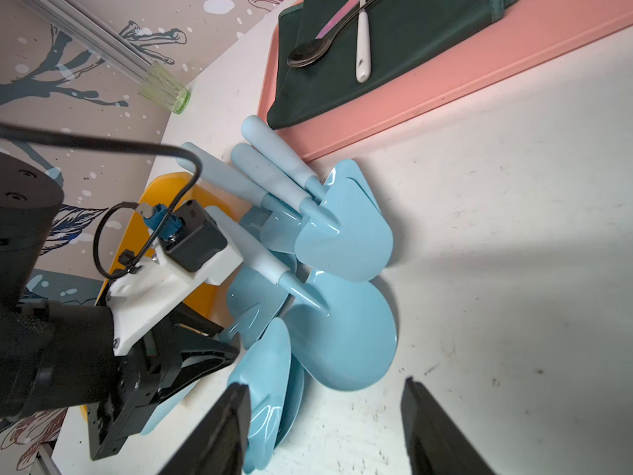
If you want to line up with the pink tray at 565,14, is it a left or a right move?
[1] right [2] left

1

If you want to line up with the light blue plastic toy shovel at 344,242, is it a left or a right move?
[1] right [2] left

1

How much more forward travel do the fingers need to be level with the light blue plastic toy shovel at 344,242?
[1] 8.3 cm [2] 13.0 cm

2

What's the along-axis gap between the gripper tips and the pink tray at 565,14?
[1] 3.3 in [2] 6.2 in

2

